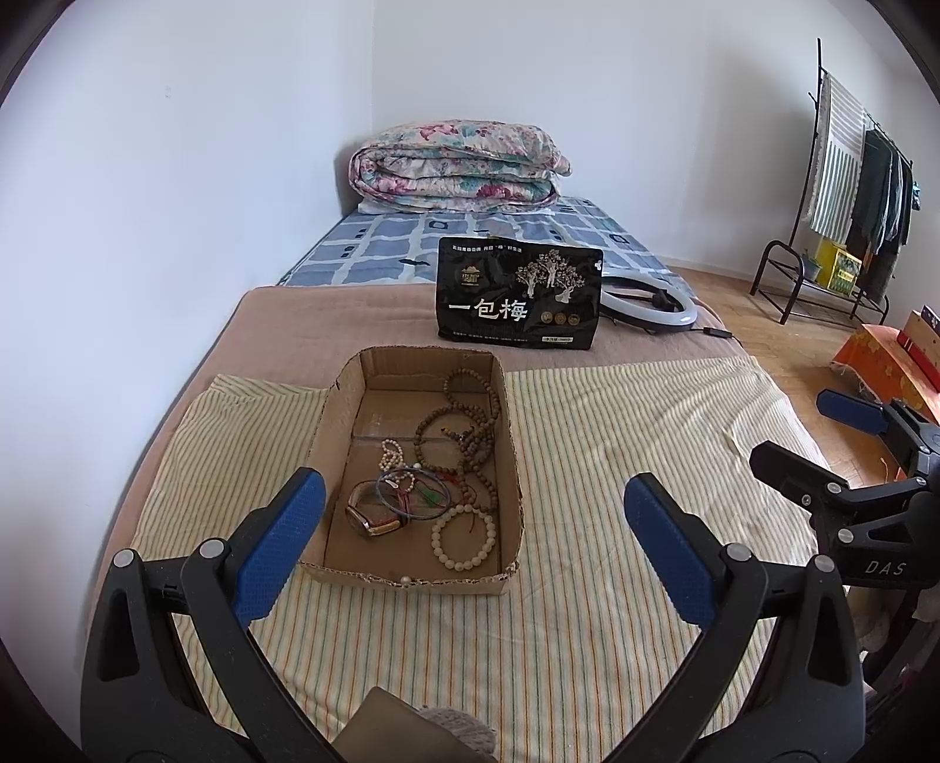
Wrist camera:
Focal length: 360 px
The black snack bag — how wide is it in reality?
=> about 0.15 m
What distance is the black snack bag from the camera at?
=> about 0.50 m
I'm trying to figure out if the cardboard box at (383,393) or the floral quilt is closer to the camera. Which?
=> the cardboard box
